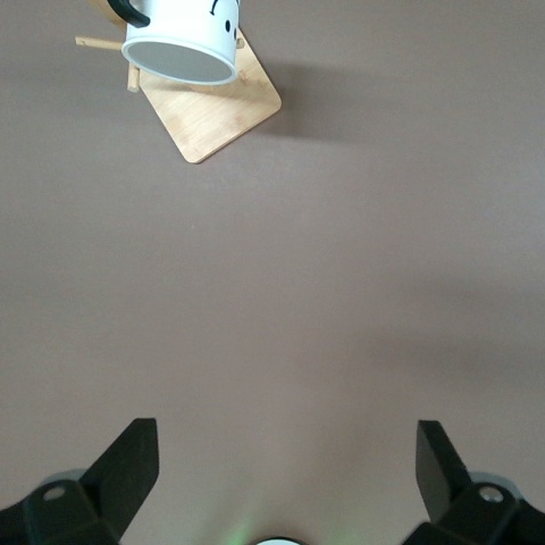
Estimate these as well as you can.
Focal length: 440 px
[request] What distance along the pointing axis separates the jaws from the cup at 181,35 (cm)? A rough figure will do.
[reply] 18
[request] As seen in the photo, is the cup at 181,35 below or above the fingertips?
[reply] above
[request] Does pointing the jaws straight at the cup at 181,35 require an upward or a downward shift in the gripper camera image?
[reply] up
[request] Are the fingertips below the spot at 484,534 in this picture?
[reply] no
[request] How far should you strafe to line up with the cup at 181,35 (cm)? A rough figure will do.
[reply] left 9
